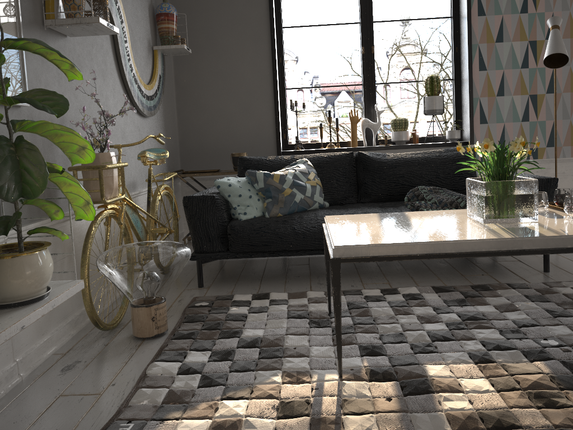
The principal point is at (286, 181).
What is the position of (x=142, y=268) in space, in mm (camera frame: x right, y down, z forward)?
(-621, 378, 2142)

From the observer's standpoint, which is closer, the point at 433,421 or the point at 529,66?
the point at 433,421

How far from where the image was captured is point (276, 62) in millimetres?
4576

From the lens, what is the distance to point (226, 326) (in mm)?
2353

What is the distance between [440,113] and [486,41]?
2.54ft

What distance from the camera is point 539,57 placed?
454 centimetres

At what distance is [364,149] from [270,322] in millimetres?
2590

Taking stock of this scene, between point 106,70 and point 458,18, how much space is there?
131 inches

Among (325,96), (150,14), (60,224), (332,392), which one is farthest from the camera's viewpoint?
(325,96)

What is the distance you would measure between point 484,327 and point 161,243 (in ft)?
4.99

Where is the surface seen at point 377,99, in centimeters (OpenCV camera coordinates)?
(644, -579, 3507)

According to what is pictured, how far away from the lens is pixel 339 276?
1.75 m

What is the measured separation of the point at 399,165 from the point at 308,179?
2.23 feet

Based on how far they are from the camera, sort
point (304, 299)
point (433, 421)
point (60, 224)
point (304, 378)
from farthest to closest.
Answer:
point (304, 299) > point (60, 224) > point (304, 378) > point (433, 421)

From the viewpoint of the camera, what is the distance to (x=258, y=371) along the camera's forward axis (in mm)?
1886

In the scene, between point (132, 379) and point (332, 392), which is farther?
point (132, 379)

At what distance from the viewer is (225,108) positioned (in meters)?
4.66

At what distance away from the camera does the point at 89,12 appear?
2.50 metres

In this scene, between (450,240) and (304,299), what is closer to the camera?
(450,240)

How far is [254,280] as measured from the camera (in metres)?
3.20

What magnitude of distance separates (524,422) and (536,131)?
12.2 ft

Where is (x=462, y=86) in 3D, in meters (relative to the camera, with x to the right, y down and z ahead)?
(1.68, -0.90, 4.72)

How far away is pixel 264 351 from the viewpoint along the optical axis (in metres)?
2.07
